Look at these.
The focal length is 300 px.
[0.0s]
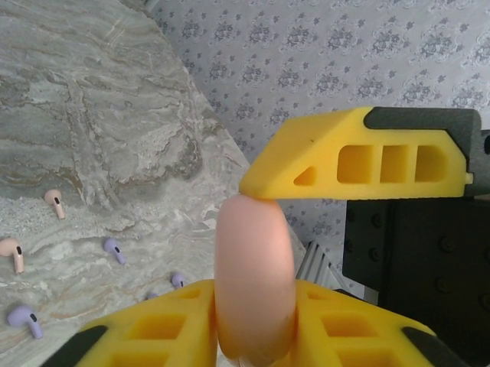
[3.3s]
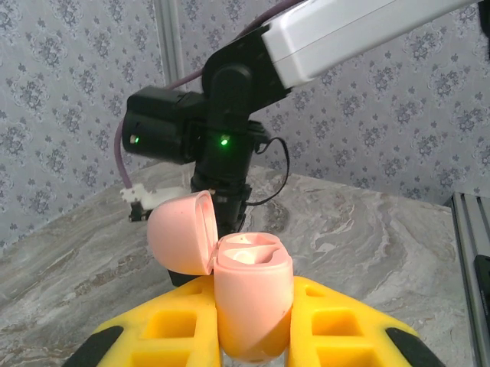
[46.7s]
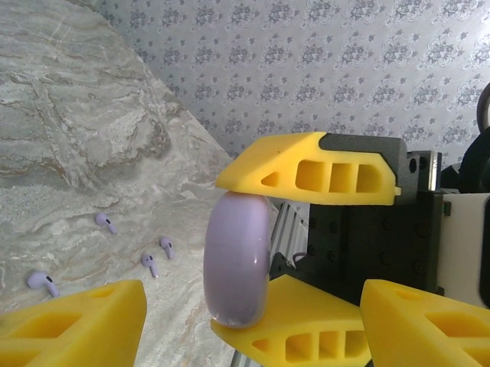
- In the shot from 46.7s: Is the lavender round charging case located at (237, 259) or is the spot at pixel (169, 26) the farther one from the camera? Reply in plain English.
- Seen from the camera, of the lavender round charging case located at (237, 259) and the spot at pixel (169, 26) the further one is the spot at pixel (169, 26).
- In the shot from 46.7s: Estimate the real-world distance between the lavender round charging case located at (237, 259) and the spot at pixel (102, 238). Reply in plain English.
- The vector from the lavender round charging case located at (237, 259) to the spot at pixel (102, 238) has a length of 0.338 m.
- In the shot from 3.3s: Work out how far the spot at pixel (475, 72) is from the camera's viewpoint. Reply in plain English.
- The estimated depth of the spot at pixel (475, 72) from the camera is 0.559 m.
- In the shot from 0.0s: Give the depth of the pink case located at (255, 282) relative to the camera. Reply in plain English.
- The pink case located at (255, 282) has a depth from the camera of 0.068 m.
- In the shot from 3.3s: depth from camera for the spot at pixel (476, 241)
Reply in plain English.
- Looking through the camera, the spot at pixel (476, 241) is about 0.524 m away.
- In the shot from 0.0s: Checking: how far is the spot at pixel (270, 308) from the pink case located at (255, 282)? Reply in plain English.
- Measured point to point, the spot at pixel (270, 308) and the pink case located at (255, 282) are 0.007 m apart.
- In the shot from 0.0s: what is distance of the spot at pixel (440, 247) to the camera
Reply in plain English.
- The distance from the camera to the spot at pixel (440, 247) is 0.087 m.
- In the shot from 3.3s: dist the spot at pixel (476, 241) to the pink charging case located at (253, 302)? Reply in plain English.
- Straight-line distance, the spot at pixel (476, 241) to the pink charging case located at (253, 302): 0.617 m.
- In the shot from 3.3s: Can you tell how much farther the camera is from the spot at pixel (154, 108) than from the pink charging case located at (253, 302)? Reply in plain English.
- The distance from the camera to the spot at pixel (154, 108) exceeds that to the pink charging case located at (253, 302) by 0.186 m.
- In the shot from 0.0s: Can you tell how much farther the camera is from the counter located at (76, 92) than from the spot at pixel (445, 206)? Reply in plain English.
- Along the viewing axis, the counter located at (76, 92) lies beyond the spot at pixel (445, 206) by 0.326 m.
